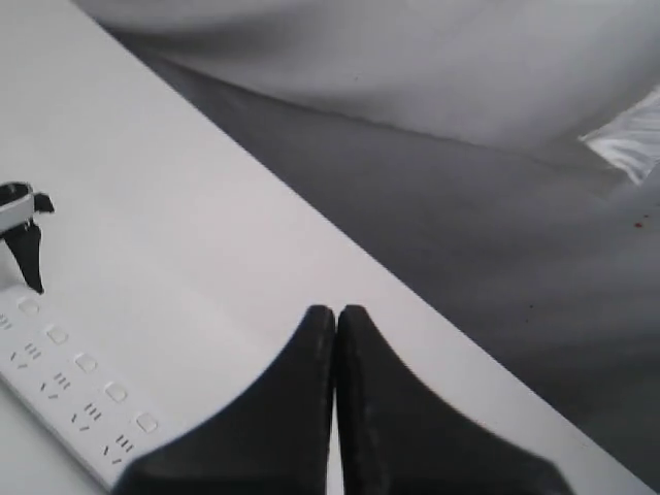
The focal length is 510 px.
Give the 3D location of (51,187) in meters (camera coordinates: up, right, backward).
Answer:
(0.049, -0.350, -0.646)

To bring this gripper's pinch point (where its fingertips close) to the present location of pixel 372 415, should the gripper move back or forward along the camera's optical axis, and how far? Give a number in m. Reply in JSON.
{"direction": "back", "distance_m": 0.049}

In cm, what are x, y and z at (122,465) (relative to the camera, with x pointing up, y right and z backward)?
(-21.1, -18.2, -45.3)

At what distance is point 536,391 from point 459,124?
1.893ft

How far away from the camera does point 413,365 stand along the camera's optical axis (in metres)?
0.66

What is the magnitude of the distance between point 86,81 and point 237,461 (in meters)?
0.85

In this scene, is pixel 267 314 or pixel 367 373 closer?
pixel 367 373

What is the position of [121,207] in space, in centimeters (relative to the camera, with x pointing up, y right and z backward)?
(2.4, -26.9, -66.1)

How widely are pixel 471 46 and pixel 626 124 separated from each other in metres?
0.25

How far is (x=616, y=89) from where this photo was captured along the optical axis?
713mm

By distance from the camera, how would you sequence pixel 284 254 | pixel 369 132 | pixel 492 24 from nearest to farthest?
pixel 284 254, pixel 492 24, pixel 369 132

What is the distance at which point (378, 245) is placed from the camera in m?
1.10

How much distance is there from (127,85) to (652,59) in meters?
0.76

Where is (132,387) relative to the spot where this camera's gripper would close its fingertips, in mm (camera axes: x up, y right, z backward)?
(-123, -193, -379)

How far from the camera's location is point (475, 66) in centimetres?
80.0

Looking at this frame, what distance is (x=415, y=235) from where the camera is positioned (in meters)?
1.03

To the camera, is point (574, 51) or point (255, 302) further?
point (574, 51)

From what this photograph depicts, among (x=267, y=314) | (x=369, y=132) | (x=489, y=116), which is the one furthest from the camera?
(x=369, y=132)

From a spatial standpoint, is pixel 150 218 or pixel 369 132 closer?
pixel 150 218

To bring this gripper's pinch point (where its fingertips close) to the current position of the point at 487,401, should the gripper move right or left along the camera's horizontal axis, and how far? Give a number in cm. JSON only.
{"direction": "right", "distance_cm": 20.3}

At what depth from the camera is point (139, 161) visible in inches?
28.48

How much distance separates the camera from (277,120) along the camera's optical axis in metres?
1.08

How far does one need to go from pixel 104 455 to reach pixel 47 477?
0.167ft

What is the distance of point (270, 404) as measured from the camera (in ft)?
0.24

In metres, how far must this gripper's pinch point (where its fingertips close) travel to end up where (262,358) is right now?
0.49

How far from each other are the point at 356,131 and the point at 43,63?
0.53 meters

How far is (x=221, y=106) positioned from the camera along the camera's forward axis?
1168 mm
